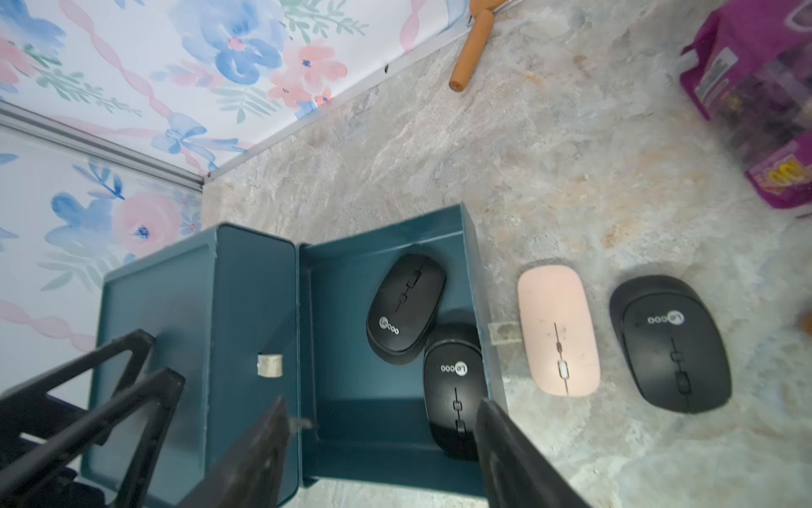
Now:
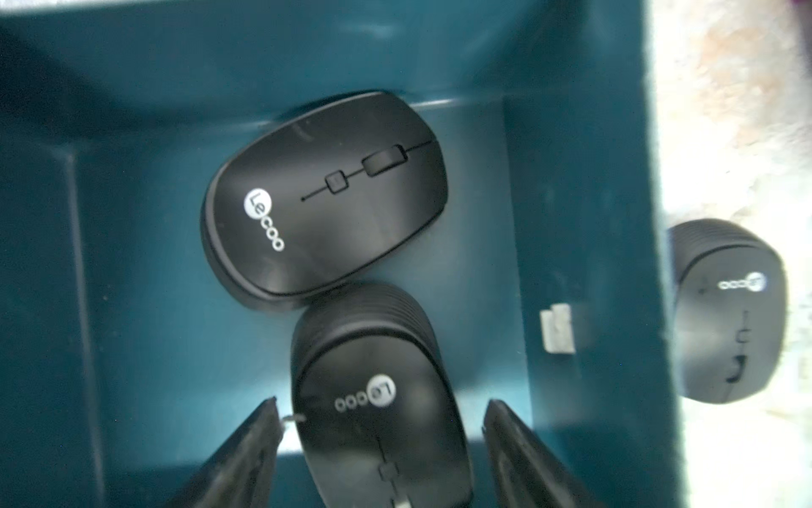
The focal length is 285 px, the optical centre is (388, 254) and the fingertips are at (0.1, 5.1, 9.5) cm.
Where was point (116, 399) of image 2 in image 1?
[319, 377]
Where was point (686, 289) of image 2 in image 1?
[626, 323]
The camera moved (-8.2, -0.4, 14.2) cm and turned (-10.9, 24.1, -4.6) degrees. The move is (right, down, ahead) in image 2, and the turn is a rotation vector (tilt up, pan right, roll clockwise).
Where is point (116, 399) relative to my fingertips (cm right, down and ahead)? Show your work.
Same point in image 1: (319, 377)
Lens distortion: small, but non-square pixels can throw off triangulation
Estimated depth: about 13.1 cm
Right of the camera: about -12.5 cm
Down from the camera: about 6.3 cm
Offset = (right, down, depth) - fingertips = (-12.5, 6.3, 13.1) - (0.1, 5.1, 9.5) = (-12.6, 1.2, 3.6) cm
Between the fingers? no
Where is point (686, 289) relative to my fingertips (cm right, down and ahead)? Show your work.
Same point in image 1: (626, 323)
Lens distortion: small
Without the rotation = (626, 323) rotated by (10.9, -24.1, 4.6) degrees = (462, 269)
Shift in x = 462 - 686 = -224 px
Pixels from centre = 462 - 388 = 74 px
Depth = (focal length * move right - pixels from centre * move ahead) / shift = (285 * (-8.2) - 74 * 14.2) / (-224) = (-2337 - 1050.8) / (-224) = -3387.8 / (-224) = 15.1 cm
Right of the camera = (x - centre x) * depth / focal length = (686 - 388) * 15.1 / 285 = 15.8 cm
Down from the camera = (y - centre y) * depth / focal length = (289 - 254) * 15.1 / 285 = 1.9 cm
Offset = (right, down, depth) - fingertips = (15.8, 1.9, 15.1) - (0.1, 5.1, 9.5) = (15.7, -3.2, 5.6) cm
Between the fingers? no
